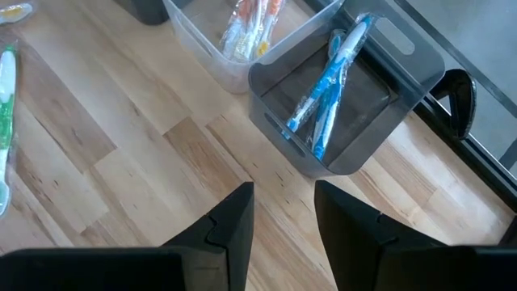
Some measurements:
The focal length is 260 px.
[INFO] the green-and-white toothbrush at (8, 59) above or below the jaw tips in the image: above
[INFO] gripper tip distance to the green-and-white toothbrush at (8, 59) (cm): 35.4
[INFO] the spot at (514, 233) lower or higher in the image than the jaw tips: lower
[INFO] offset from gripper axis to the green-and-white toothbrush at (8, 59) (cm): left 28.8, then up 4.4
